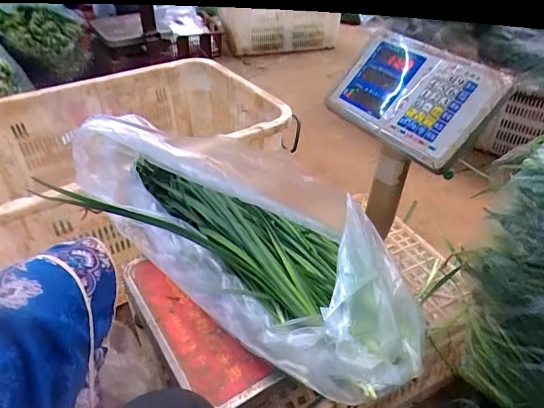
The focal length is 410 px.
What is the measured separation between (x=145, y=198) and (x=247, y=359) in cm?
28.0

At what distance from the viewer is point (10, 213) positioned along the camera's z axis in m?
0.626

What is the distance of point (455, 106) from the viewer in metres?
0.542

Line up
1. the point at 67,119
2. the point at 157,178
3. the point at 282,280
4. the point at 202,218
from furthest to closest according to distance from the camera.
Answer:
the point at 67,119, the point at 157,178, the point at 202,218, the point at 282,280

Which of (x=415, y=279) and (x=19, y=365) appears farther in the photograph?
(x=415, y=279)

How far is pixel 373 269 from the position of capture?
0.342 meters

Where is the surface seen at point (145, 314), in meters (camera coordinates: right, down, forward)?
(-0.182, 0.159, 0.592)

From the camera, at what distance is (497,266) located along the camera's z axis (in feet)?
1.697

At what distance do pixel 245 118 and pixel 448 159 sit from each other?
69.2 centimetres

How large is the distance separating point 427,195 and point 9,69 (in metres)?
1.523

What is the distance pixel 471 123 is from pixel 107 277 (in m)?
0.505

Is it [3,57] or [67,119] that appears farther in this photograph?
[3,57]

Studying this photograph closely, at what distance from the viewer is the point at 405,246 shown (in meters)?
0.834

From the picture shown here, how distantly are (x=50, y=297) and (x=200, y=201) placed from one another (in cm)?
28.3

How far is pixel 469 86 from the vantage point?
0.537 meters

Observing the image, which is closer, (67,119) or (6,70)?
(67,119)

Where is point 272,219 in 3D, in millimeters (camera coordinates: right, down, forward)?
(0, 23, 612)

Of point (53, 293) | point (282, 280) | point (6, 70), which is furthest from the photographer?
point (6, 70)

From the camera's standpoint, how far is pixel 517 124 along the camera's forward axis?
124.5cm

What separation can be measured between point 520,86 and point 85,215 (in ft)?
3.724

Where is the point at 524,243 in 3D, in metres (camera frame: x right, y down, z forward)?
(0.296, 0.046, 0.483)

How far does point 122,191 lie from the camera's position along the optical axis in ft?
1.918

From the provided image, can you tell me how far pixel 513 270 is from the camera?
0.497 metres
